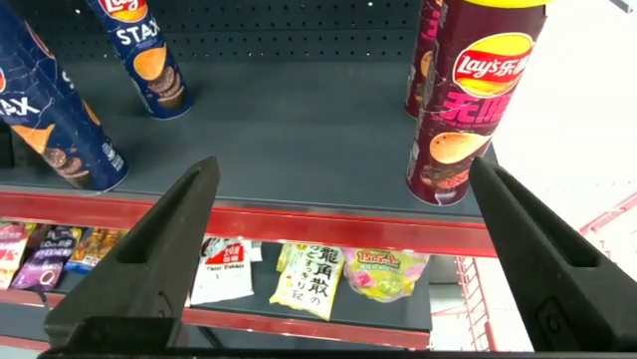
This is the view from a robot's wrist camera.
Query: Work out how far the blue cans near (50, 110) is from the camera's viewpoint.
a) 300 mm
b) 139 mm
c) 64 mm
d) 649 mm
Result: a
Query: Which is nearest the camera out of the maroon can near (478, 101) and pixel (265, 179)?
a) the maroon can near (478, 101)
b) pixel (265, 179)
Result: a
Query: What's the range from the camera to pixel (359, 309)?
a) 1023 mm
b) 673 mm
c) 1553 mm
d) 2359 mm
Result: b
Query: How far from the camera would you say pixel (619, 201) is?
a) 391 mm
b) 647 mm
c) 1071 mm
Result: b
Query: whether pixel (206, 195) is farther from the viewer than pixel (479, 80)
a) No
b) Yes
Result: a
Query: Estimate the distance between the camera and pixel (484, 250).
a) 512 mm
b) 334 mm
Result: b
